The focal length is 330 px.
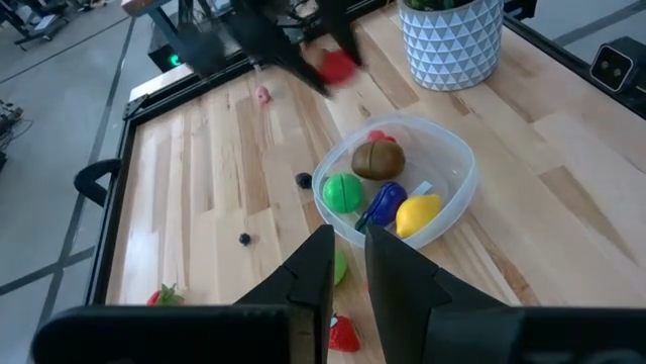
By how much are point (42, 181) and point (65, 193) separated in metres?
0.400

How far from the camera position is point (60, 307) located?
1676 millimetres

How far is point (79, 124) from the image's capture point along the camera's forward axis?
2.853 meters

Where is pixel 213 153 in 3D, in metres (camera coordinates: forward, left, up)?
(0.580, 0.199, 0.057)

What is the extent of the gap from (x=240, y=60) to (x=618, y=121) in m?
0.657

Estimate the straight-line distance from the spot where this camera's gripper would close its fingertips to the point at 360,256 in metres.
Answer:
0.276

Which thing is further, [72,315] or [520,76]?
[520,76]

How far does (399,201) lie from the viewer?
36.1 cm

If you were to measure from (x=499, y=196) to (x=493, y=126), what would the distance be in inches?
4.17

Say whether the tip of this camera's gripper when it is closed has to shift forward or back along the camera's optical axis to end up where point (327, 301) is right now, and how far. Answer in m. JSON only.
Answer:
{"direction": "back", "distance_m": 0.036}

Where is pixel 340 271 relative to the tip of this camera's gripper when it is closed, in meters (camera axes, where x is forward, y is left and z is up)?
(0.254, -0.007, -0.076)

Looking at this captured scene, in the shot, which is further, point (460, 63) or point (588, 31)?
point (588, 31)

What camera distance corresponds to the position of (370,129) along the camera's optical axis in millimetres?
483

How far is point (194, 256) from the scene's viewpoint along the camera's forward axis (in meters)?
0.460

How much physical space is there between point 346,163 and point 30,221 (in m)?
2.727

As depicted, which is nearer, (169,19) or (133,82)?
(169,19)

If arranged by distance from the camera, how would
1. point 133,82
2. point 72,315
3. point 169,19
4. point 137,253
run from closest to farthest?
point 72,315 < point 137,253 < point 169,19 < point 133,82

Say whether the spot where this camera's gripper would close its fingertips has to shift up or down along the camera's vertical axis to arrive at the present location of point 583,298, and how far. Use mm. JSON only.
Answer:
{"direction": "down", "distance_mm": 81}

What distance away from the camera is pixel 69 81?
3528 millimetres

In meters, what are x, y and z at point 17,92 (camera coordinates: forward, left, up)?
(3.836, 3.647, 1.098)

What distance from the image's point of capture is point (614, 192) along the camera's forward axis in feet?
1.071

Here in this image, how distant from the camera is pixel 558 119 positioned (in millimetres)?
394

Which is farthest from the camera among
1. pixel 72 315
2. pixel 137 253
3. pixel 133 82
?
pixel 133 82

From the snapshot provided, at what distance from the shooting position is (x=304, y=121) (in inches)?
21.53

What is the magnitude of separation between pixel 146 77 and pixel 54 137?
0.963 metres

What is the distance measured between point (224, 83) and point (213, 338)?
0.741 metres

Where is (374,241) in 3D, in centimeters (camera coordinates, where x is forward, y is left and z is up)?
(9.2, -1.4, -1.6)
